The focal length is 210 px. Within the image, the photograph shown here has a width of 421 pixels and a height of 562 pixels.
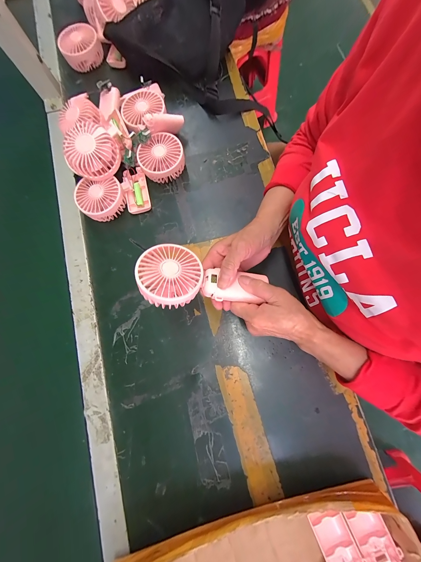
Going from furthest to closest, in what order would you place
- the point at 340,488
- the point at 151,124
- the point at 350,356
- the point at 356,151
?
the point at 151,124
the point at 340,488
the point at 350,356
the point at 356,151

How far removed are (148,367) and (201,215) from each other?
0.300 m

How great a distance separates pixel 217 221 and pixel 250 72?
129.9cm

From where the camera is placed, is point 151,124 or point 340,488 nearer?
point 340,488

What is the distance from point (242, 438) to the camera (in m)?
0.343

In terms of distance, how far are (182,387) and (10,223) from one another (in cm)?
64.1

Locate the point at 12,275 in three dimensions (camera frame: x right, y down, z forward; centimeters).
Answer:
(-51.7, -1.5, 56.0)

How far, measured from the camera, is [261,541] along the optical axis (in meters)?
0.312

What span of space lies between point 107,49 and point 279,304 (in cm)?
69.2

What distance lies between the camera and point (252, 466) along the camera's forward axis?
334 millimetres

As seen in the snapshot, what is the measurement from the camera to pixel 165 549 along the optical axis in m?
0.286

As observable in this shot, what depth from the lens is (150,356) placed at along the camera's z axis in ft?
1.235

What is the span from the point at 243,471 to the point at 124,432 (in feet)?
0.658

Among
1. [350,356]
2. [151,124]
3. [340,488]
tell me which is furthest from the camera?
[151,124]

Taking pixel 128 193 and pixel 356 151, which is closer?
pixel 356 151

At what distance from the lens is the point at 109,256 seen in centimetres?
42.1

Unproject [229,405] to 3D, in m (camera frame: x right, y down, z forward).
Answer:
(0.031, 0.205, 0.354)

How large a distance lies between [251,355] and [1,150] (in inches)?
34.44

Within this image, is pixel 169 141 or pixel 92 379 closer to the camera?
pixel 92 379

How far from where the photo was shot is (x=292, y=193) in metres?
0.320

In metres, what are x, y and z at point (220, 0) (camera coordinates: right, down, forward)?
(0.018, -0.516, 0.395)

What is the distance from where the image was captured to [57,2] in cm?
52.9

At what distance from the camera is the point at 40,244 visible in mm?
616
